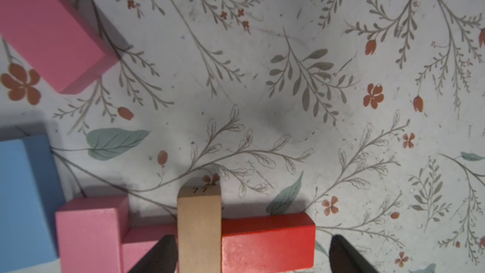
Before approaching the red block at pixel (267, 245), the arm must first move 1 cm right and 3 cm down.
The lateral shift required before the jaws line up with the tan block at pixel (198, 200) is 3 cm left.
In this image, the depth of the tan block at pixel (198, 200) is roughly 11 cm.
